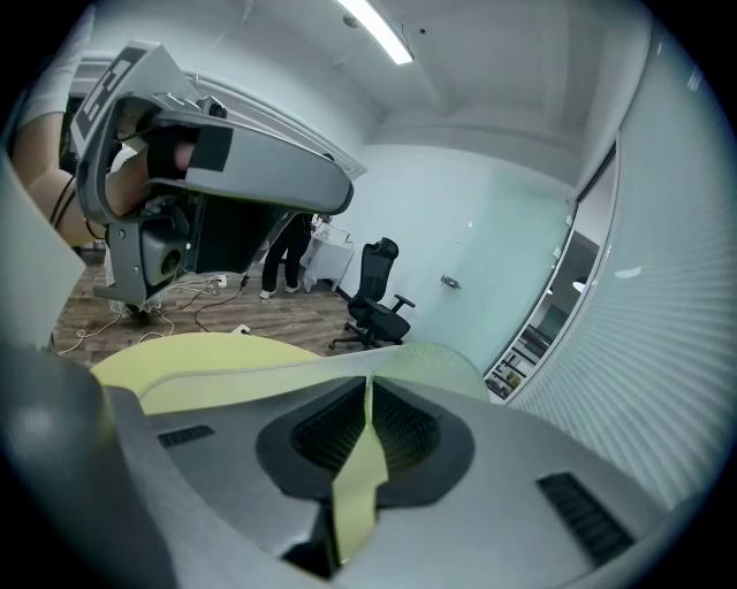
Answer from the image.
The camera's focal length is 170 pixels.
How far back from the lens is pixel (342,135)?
Around 2.10 meters.
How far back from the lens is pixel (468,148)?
Around 1.45 meters.
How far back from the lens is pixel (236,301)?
Around 1.52 meters.
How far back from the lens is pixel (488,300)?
Around 1.42 meters.
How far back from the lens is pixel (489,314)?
Around 1.41 meters.
